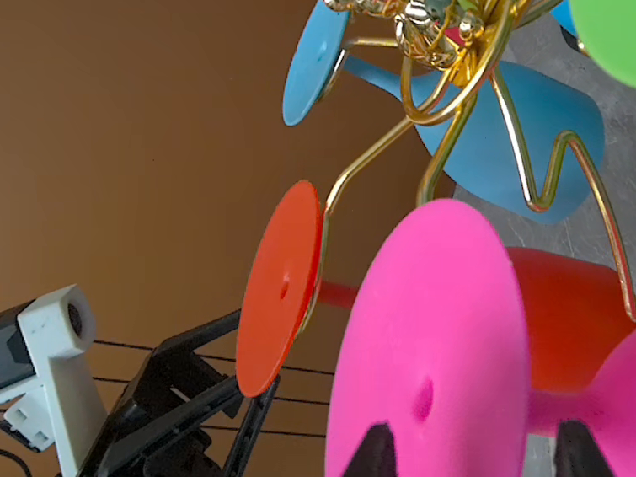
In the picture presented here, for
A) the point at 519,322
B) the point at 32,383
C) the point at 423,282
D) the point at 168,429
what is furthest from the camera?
the point at 32,383

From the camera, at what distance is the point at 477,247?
10.9 cm

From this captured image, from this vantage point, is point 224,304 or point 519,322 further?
point 224,304

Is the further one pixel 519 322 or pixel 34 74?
pixel 34 74

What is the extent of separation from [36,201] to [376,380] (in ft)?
2.024

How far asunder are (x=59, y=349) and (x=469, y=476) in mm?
293

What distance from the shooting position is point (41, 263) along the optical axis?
694 mm

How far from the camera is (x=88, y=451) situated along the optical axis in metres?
0.364

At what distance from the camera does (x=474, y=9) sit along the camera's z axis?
0.548 feet

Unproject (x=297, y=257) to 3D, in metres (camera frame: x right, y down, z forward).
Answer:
(-0.005, 0.005, 0.227)

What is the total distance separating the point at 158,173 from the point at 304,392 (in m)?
0.310

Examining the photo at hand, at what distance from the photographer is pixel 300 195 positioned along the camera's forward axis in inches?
9.33

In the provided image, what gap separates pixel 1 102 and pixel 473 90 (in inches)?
24.09

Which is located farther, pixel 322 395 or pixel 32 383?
pixel 322 395

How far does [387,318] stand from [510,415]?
5.2 cm

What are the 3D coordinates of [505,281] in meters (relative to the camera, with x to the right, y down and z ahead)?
(0.033, 0.007, 0.098)

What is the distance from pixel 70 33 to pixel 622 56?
673mm

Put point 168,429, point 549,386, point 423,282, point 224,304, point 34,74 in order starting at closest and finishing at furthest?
point 423,282
point 549,386
point 168,429
point 34,74
point 224,304

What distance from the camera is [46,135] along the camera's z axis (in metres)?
0.673

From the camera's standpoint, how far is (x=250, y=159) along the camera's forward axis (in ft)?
2.383

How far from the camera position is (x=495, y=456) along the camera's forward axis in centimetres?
9.3

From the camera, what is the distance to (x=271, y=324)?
0.233 metres

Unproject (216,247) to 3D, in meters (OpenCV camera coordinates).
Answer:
(-0.108, 0.003, 0.735)
